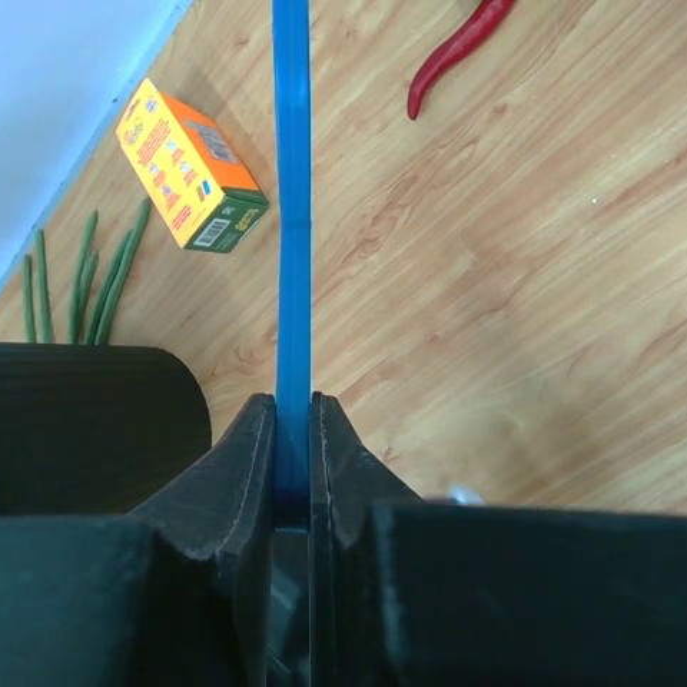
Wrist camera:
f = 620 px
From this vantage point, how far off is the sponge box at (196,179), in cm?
Roughly 56.0 cm

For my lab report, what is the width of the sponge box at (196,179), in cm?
Roughly 8.9 cm

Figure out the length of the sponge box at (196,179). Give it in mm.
Roughly 178 mm

